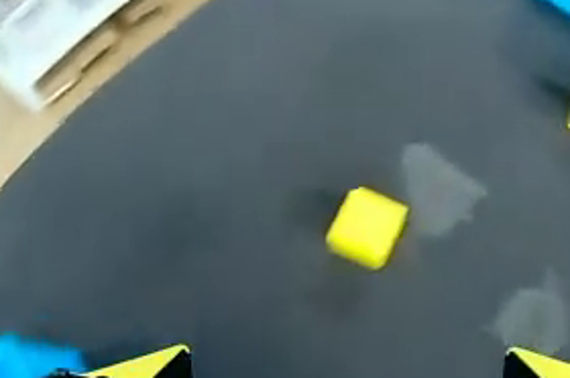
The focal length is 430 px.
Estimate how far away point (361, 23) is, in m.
0.312
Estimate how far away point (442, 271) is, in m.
0.243
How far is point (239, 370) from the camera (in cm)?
22.9
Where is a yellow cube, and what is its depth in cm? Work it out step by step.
Pixel: (363, 230)
Endpoints: (351, 258), (383, 195)
Size in pixels = √((383 − 351)² + (258 − 195)²) = 71 px
Actual size ≈ 3.8 cm
Distance = focal length × actual size / size in pixels = 430 × 3.8 / 71 = 23.0 cm
